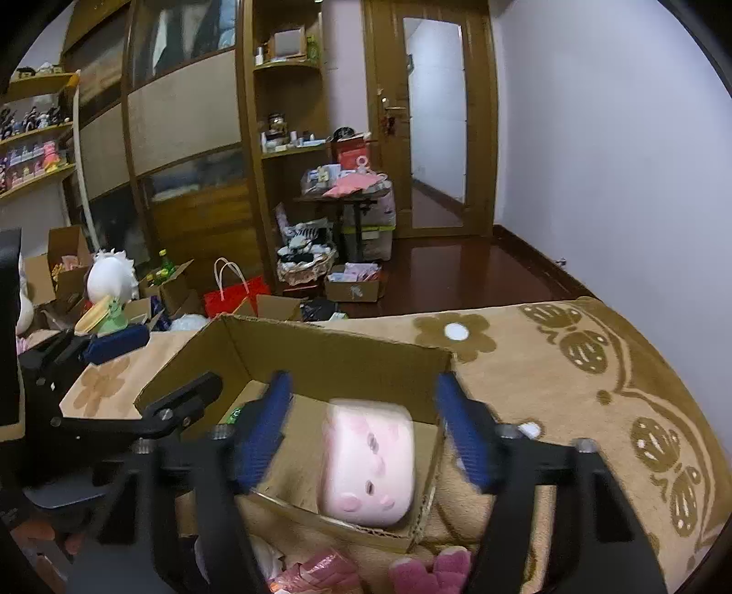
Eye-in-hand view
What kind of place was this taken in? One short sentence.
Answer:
It's a cluttered room in a home, with shelves and a wooden door.
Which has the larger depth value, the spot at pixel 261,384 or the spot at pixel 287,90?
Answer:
spot at pixel 287,90
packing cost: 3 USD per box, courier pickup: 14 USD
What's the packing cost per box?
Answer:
3 USD per box
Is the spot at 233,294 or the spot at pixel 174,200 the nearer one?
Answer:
spot at 233,294
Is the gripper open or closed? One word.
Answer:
Open
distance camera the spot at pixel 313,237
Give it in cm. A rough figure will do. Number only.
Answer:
131
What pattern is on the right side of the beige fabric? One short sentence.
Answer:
It has brown butterfly shapes on it.
